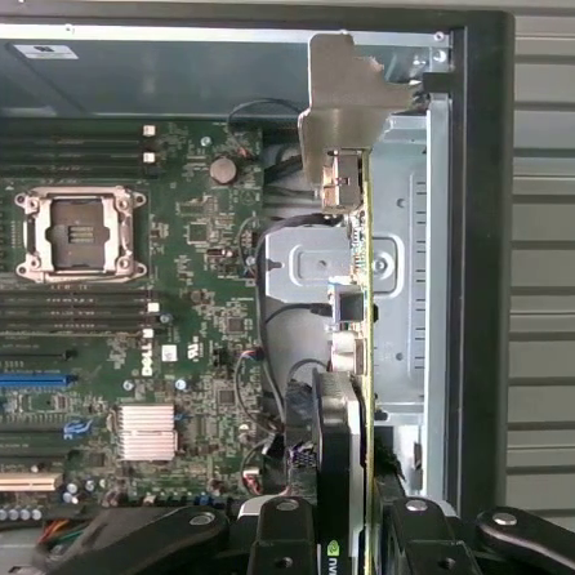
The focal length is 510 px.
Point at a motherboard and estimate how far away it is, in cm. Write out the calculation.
Location: (83, 312)
Edge pixels: (86, 120), (86, 503)
Span in the image = 503 − 120 = 383 px
Physical span ≈ 30.6 cm
Distance from the camera = focal length × physical span / span in the image = 510 × 30.6 / 383 = 40.7 cm
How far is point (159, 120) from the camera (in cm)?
39.6
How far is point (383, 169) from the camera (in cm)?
32.7
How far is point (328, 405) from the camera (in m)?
0.14
